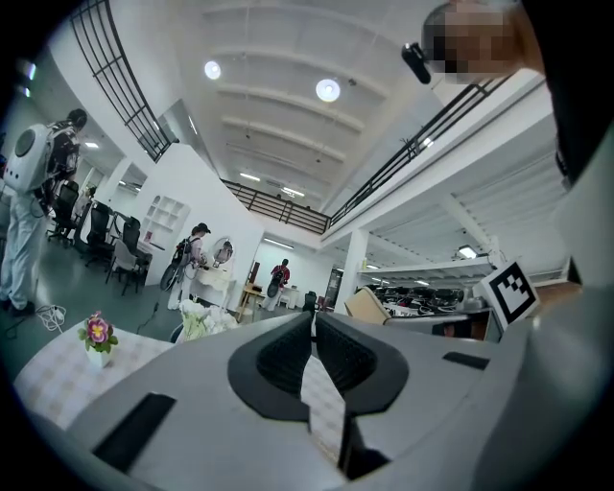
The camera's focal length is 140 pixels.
### Estimate how far the spot at (219, 280) lies from the spot at (202, 132) in the physical scene. I need it in m. Tell me briefly.
I'd say 5.83 metres.

### Find the distance between the spot at (219, 280) and the camera. I need it in m. Tell me briefly.
Estimated at 2.39 metres.

### How far from the camera would you say the spot at (415, 171) is, in m? Tell me briefly.
It's roughly 1.38 metres from the lens.

### Can you tell how far the spot at (220, 260) is from the camera, in m? Tell me briefly.
Maybe 2.77 metres.

### Is the spot at (371, 117) further back in the scene than the spot at (385, 195)?
Yes.

